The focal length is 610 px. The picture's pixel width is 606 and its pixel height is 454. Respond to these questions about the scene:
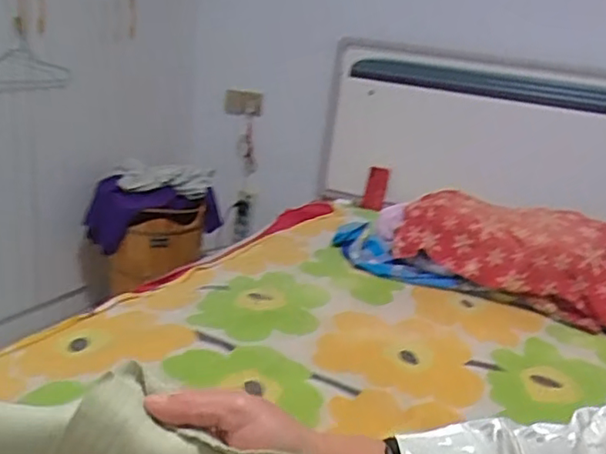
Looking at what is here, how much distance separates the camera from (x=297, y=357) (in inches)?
45.04

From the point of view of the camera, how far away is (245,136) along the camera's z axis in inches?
109.51

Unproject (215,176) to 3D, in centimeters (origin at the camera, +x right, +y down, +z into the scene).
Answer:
(-34.2, -19.7, 241.4)

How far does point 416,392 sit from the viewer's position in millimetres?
1067

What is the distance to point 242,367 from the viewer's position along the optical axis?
108.5cm

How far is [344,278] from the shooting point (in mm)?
1552

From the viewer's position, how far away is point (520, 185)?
6.124 feet

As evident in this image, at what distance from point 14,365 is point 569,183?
1578mm

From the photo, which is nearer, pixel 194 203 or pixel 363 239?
pixel 363 239

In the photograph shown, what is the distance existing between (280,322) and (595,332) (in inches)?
28.59

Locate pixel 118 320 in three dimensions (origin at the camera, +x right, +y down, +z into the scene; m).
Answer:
(-0.367, 0.187, 1.231)

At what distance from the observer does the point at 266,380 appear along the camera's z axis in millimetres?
1057

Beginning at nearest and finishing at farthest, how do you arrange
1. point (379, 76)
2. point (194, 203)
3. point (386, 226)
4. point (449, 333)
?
point (449, 333) < point (386, 226) < point (379, 76) < point (194, 203)

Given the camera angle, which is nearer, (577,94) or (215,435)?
(215,435)

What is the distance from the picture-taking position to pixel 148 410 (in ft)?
1.16

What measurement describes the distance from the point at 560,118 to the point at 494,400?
1.06 metres

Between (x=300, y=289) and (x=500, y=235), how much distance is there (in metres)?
0.52

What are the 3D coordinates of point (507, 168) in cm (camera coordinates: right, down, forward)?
(63.6, -18.3, 187.9)

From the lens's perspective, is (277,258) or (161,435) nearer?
(161,435)

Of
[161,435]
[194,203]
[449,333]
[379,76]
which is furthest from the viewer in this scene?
[194,203]

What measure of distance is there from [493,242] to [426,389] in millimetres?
545

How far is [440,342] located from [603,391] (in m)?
0.32

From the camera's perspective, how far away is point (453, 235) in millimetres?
1551
